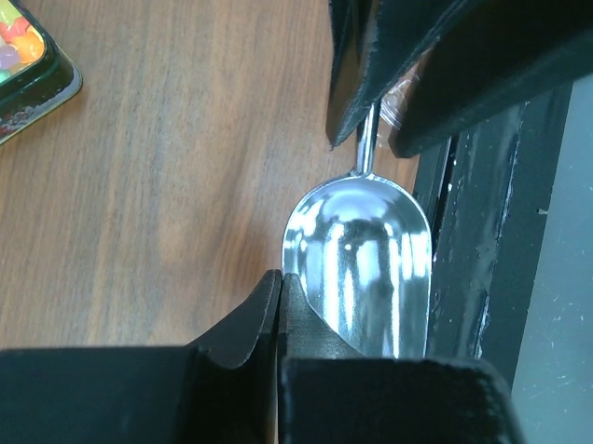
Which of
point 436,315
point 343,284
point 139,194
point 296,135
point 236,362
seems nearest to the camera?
point 236,362

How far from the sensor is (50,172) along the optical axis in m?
0.256

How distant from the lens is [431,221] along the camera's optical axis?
0.330m

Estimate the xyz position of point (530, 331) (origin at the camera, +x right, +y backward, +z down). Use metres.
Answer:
(0.227, -0.345, 0.107)

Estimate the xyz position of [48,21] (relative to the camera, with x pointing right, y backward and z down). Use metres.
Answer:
(-0.174, -0.256, -0.141)

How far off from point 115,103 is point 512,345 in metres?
0.402

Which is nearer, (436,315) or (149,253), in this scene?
(149,253)

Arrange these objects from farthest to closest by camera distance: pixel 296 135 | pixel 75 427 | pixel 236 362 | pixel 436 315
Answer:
pixel 436 315 → pixel 296 135 → pixel 236 362 → pixel 75 427

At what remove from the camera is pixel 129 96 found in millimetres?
268

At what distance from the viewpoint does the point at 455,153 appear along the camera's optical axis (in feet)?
1.089

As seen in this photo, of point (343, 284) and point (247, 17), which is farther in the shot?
point (247, 17)

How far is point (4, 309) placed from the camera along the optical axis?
0.249 m

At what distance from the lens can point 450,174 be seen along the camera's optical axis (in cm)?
33.1

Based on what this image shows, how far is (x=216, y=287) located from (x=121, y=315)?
0.071 meters

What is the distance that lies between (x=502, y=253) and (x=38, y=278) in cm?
38.4

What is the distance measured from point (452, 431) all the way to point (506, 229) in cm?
36.2

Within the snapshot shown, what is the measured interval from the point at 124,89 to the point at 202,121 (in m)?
0.059

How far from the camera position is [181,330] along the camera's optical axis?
0.275 meters

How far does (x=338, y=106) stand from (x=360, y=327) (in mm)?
82

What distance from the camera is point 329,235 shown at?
14.0 centimetres

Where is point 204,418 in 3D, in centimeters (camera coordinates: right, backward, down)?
(-1.1, -4.2, 2.3)

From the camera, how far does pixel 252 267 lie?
288mm

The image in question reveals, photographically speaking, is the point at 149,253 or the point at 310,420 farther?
the point at 149,253
